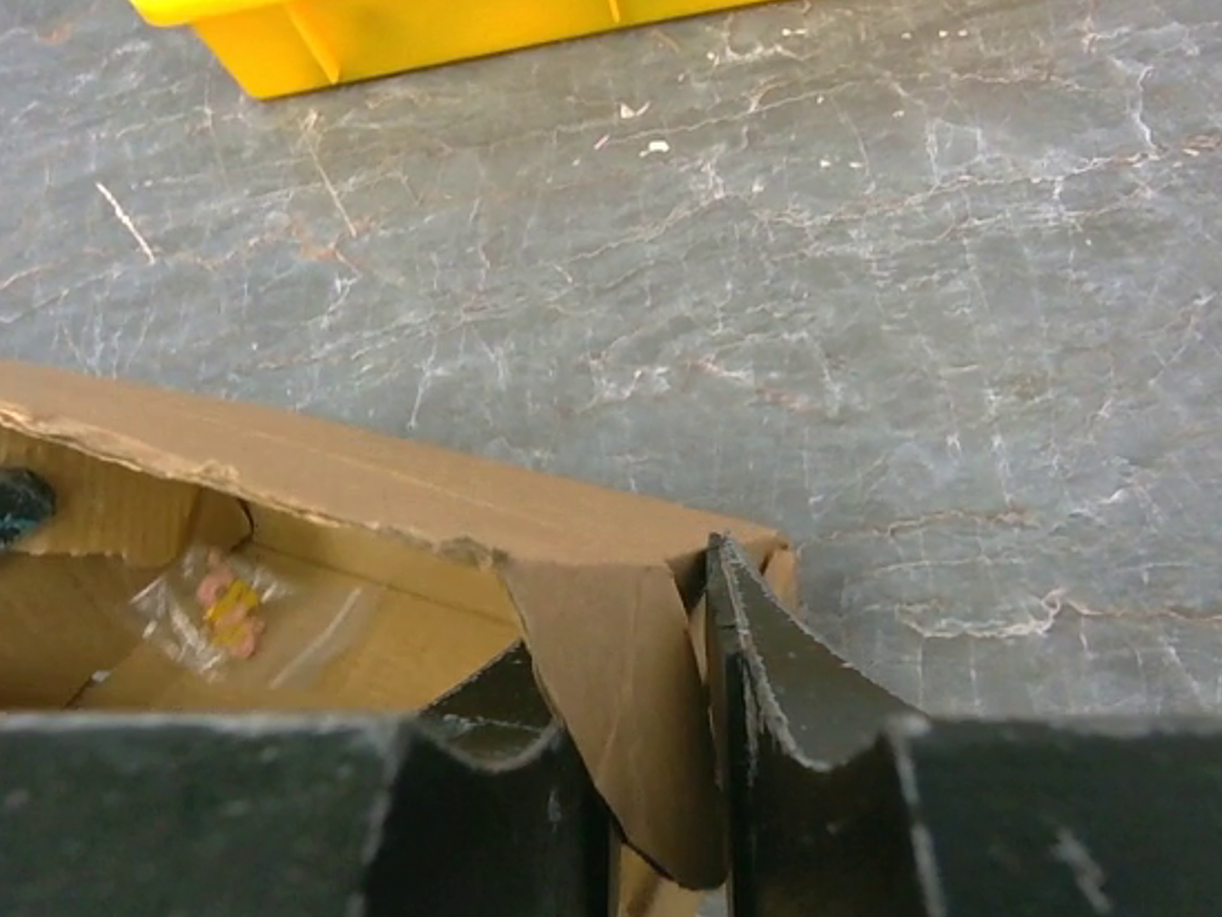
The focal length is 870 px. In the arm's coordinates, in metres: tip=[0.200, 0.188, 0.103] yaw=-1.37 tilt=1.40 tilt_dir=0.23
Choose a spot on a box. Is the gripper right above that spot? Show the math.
Box: at (47, 622)
Where the gripper would land: (744, 697)
Gap right in the picture ≈ -0.173 m
Gap up in the picture ≈ 0.018 m
Picture right, in the arm's axes = (cos(yaw), sin(yaw)) = (cos(-1.37), sin(-1.37)) = (0.199, -0.980)
Picture up, in the arm's axes = (-sin(yaw), cos(yaw)) = (0.980, 0.199)
Move = gap right × picture right + gap up × picture up = -0.173 × (0.199, -0.980) + 0.018 × (0.980, 0.199) = (-0.017, 0.173) m
Target = tip + move = (0.200, 0.188) + (-0.017, 0.173) = (0.183, 0.361) m
Length of the move = √((-0.017)² + 0.173²) = 0.174 m
Lined up (within 0.02 m)? 0.174 ≥ 0.02, so no
